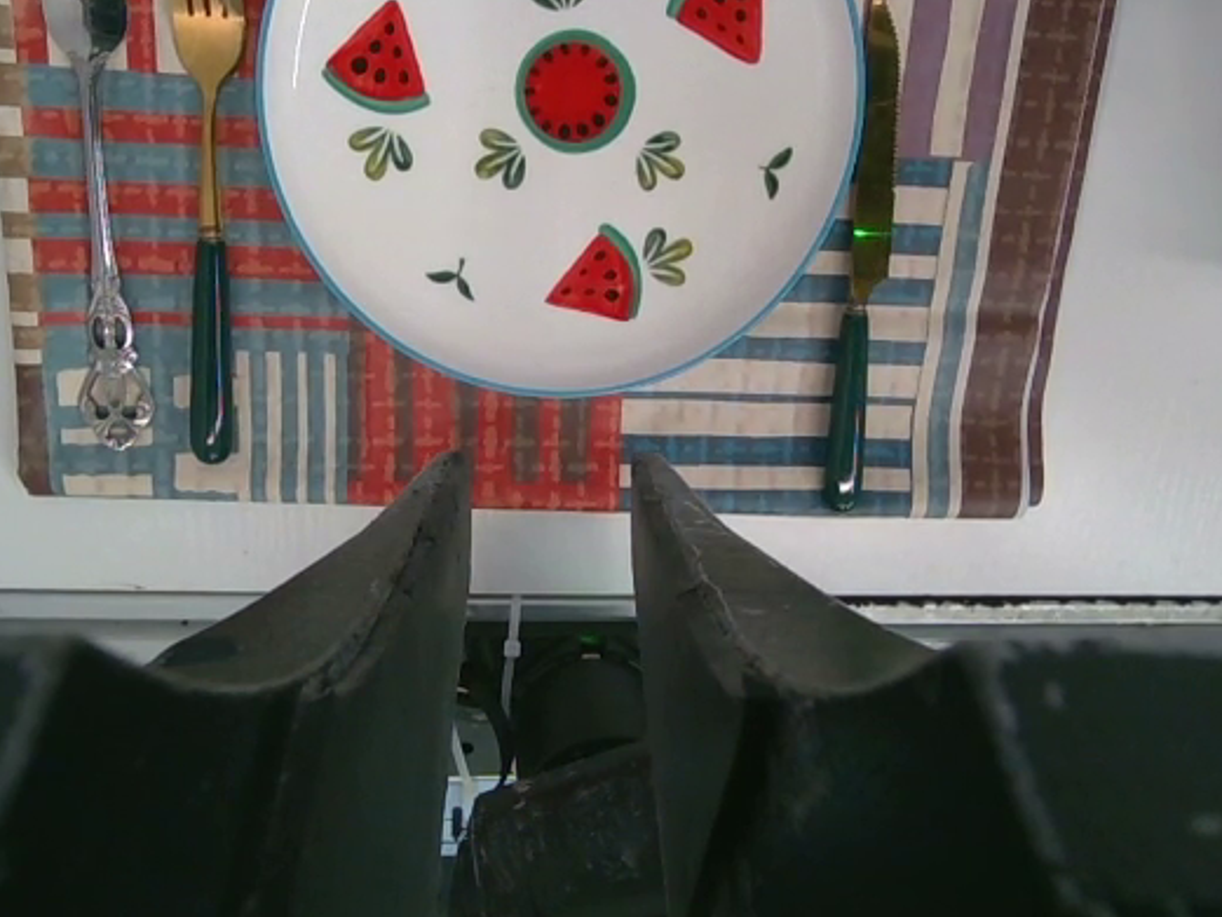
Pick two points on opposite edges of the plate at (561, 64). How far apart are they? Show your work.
Physical span ≈ 20.7 cm
Edges: (259, 96), (861, 96)
Span in pixels = 861 - 259 = 602 px
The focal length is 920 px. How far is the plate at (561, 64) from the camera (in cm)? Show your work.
Depth = focal length × physical span / span in pixels = 920 × 20.7 / 602 = 31.6 cm
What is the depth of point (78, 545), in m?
0.359
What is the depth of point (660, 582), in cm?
10.3
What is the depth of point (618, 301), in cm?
34.3
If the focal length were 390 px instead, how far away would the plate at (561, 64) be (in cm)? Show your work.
Depth = focal length × physical span / span in pixels = 390 × 20.7 / 602 = 13.4 cm
